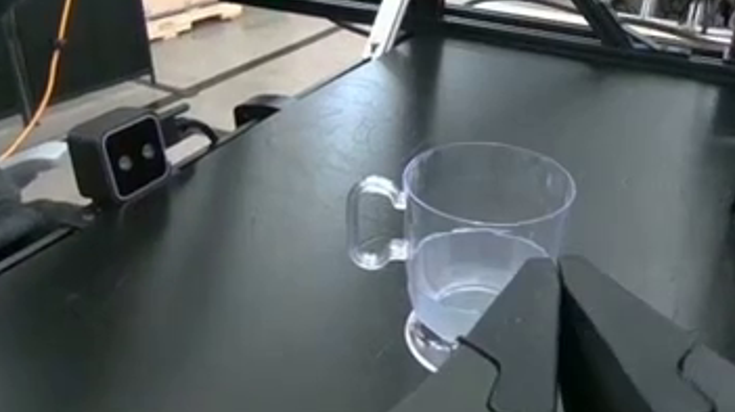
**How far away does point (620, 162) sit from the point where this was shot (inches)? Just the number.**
18.9

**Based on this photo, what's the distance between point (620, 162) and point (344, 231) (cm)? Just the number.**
21.7

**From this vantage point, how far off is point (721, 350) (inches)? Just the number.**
12.1

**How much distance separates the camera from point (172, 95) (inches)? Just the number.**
107.3

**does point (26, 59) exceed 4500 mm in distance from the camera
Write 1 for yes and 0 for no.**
0

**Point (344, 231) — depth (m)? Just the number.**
0.406

